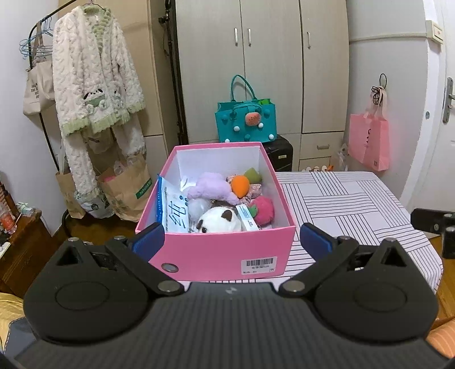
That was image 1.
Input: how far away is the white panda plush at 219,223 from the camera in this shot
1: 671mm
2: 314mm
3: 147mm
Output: 2
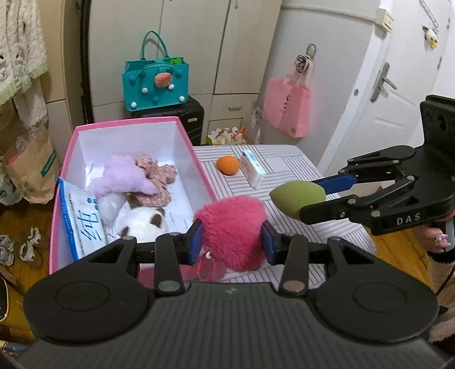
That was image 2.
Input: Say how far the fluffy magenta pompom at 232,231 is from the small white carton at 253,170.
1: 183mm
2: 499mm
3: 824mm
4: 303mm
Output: 4
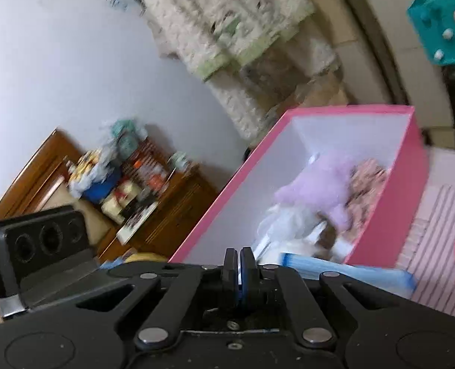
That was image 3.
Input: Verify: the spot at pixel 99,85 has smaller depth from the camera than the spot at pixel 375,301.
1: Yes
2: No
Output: 2
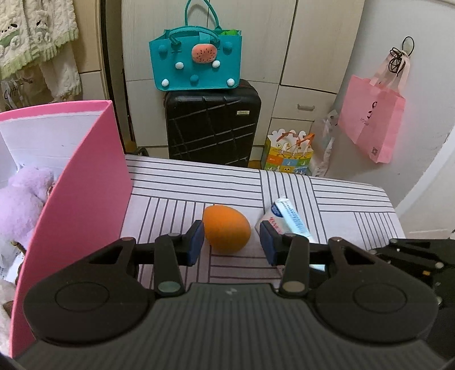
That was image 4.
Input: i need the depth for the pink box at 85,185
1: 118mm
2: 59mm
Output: 1
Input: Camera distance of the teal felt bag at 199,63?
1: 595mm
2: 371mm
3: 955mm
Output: 1
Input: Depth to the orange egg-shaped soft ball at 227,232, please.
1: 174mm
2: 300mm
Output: 1
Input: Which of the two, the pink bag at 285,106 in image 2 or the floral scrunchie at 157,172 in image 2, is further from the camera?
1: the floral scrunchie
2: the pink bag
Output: 2
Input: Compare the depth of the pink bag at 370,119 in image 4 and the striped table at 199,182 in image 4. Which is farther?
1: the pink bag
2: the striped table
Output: 1
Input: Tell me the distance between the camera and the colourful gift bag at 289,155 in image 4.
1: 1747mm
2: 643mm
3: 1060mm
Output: 3
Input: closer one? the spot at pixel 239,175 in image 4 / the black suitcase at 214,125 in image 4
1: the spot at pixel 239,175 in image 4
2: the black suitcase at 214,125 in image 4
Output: 1
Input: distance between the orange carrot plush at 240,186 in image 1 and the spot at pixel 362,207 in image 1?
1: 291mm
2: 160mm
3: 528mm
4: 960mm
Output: 1
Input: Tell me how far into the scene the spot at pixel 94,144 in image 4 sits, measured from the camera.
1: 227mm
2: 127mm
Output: 2
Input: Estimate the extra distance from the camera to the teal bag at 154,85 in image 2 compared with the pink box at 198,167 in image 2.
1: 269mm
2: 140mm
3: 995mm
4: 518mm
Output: 4
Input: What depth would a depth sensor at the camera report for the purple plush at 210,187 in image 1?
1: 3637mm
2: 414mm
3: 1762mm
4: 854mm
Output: 2
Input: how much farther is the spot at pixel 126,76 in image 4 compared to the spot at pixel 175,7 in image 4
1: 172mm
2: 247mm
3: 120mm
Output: 1
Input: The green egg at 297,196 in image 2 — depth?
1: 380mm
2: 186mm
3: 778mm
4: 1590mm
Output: 2
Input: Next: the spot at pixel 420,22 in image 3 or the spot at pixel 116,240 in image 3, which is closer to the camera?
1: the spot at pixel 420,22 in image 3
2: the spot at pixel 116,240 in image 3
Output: 1
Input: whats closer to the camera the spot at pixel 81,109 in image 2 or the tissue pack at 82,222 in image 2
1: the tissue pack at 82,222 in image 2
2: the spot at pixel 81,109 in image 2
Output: 1
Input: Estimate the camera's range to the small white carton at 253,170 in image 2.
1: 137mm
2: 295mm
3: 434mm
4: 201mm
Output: 3
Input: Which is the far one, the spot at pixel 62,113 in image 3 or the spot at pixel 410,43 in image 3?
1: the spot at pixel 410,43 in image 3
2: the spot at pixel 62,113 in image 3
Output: 2
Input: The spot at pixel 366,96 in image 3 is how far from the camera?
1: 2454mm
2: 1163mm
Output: 2
